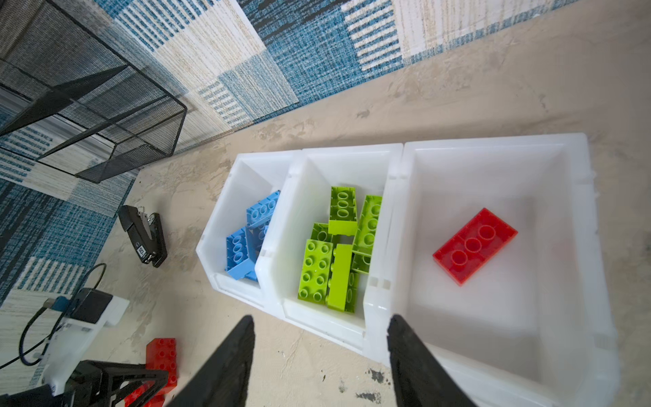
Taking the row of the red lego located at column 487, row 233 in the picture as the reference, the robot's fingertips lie below it.
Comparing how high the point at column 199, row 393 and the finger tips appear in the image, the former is lower.
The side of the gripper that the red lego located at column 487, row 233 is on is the right.
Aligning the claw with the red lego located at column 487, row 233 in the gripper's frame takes 5.9in to the right and 1.2in down.
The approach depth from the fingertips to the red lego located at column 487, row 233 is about 4.2in.
